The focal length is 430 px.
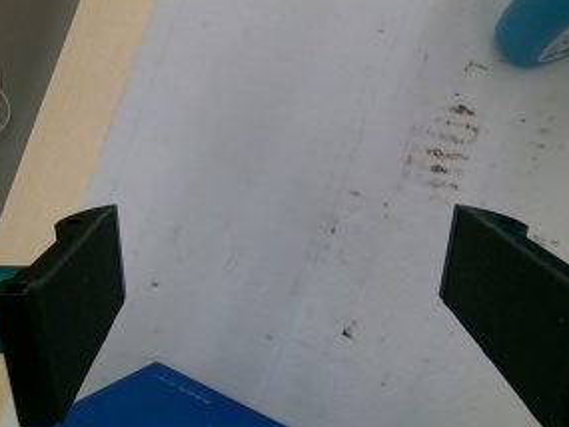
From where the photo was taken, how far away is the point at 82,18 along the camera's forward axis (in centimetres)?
39.8

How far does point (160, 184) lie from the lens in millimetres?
349

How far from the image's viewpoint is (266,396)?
321 millimetres

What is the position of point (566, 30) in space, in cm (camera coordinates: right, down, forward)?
(16.0, -10.4, 26.2)

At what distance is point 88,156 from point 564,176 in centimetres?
37.5

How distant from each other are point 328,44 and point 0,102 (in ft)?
3.74

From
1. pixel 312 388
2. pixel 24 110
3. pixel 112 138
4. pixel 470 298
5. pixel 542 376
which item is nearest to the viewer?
pixel 542 376

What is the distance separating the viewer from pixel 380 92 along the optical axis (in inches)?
13.00

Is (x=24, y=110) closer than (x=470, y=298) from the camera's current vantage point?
No

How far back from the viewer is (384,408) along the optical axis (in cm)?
31.0

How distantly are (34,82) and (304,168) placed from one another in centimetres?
108.8

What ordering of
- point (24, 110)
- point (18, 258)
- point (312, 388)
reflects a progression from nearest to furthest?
1. point (312, 388)
2. point (18, 258)
3. point (24, 110)

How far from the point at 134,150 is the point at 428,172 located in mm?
232

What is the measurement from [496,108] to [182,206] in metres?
0.24

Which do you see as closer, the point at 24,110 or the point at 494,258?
the point at 494,258

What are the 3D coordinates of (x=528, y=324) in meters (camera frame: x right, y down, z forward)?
(0.044, 0.020, 0.081)

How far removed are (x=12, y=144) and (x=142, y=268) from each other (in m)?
1.01

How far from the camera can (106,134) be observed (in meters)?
0.36

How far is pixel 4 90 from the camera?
112.0 centimetres

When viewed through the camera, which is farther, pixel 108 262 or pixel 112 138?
pixel 112 138

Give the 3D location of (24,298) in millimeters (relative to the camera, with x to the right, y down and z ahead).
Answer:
(-43, 14, 67)

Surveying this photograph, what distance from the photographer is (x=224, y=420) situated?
28.7cm

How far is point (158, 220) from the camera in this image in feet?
1.14
